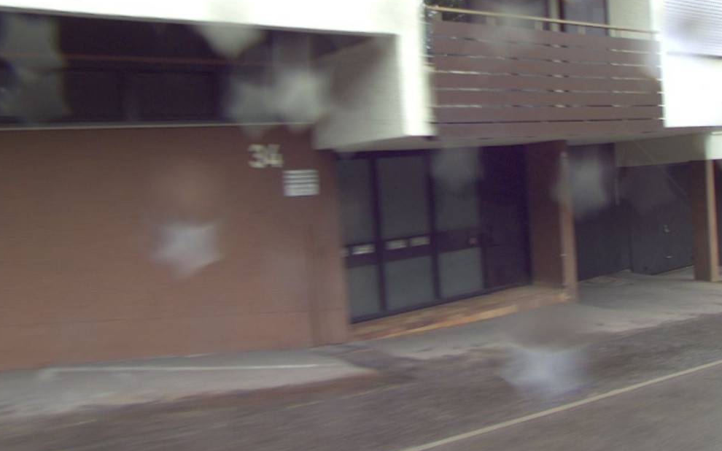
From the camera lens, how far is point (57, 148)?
6902mm

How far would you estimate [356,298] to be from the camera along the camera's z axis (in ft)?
31.7

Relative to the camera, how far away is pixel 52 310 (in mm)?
6869

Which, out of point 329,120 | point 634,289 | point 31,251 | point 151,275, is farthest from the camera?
point 634,289

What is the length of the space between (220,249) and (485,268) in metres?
4.71

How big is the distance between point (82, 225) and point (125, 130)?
99 cm

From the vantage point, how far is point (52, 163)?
686 cm

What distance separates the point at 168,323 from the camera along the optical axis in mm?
7497

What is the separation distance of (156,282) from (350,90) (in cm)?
280

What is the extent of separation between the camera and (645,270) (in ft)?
51.7

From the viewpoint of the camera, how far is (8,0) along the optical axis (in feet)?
16.6

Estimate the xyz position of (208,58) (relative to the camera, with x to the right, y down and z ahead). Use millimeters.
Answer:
(-1625, -1719, 7768)

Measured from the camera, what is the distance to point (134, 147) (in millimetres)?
7310

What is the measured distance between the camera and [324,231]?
8.61 metres

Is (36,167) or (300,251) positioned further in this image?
(300,251)

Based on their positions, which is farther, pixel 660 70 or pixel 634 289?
pixel 634 289

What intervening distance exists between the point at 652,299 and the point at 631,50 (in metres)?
4.48

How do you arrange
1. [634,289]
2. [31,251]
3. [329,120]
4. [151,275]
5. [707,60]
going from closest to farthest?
1. [31,251]
2. [151,275]
3. [329,120]
4. [707,60]
5. [634,289]

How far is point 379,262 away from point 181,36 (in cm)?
424

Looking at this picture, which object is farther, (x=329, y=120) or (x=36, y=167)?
(x=329, y=120)

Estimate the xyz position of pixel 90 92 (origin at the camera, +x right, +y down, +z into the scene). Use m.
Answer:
(-2.67, -1.26, 7.18)

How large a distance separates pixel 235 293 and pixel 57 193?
6.86 ft

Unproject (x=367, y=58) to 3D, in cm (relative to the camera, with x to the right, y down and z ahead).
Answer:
(7, -168, 756)
